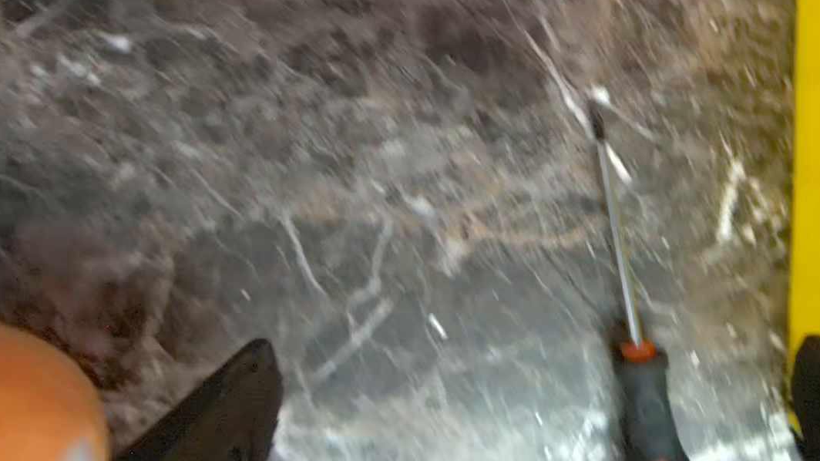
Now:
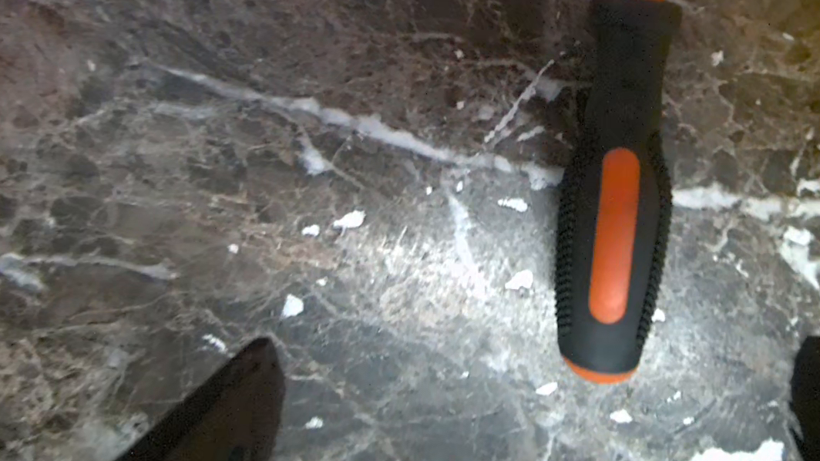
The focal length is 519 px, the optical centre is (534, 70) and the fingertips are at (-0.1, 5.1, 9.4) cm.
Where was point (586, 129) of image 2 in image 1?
[633, 451]
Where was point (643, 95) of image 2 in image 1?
[661, 420]
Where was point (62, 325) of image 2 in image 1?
out of view
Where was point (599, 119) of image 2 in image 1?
[639, 440]
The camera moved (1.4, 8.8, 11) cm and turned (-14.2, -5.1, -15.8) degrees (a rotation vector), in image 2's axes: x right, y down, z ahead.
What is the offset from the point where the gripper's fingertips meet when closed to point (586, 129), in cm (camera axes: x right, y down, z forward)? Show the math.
Match in image 1: (633, 451)
Lens distortion: small, but non-square pixels can throw off triangulation
Depth by eye ≈ 13.9 cm
Right of the camera = (x - centre x) * depth / focal length = (586 - 534) * 13.9 / 519 = 1.4 cm
Down from the camera = (y - centre y) * depth / focal length = (129 - 70) * 13.9 / 519 = 1.6 cm
Offset = (right, down, depth) - fingertips = (1.4, 1.6, 13.9) - (-0.1, 5.1, 9.4) = (1.5, -3.5, 4.5) cm
Between the fingers? no
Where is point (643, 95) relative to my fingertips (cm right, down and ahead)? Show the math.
Match in image 1: (661, 420)
Lens distortion: small, but non-square pixels can throw off triangulation
Depth by eye ≈ 13.4 cm
Right of the camera = (x - centre x) * depth / focal length = (643 - 534) * 13.4 / 519 = 2.8 cm
Down from the camera = (y - centre y) * depth / focal length = (95 - 70) * 13.4 / 519 = 0.6 cm
Offset = (right, down, depth) - fingertips = (2.8, 0.6, 13.4) - (-0.1, 5.1, 9.4) = (2.9, -4.5, 4.0) cm
Between the fingers? no
